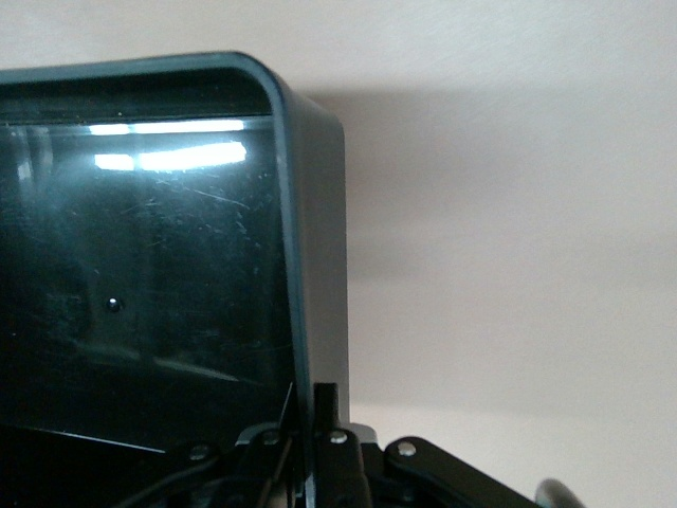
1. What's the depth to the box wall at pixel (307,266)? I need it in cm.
Around 12.5 cm.
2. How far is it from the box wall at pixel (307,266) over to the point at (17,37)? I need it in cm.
The distance is about 30.1 cm.
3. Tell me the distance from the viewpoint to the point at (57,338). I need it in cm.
Close to 27.7 cm.
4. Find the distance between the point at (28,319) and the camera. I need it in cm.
Roughly 27.6 cm.
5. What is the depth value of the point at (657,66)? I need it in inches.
Depth: 9.4 in.
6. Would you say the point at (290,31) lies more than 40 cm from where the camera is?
No.
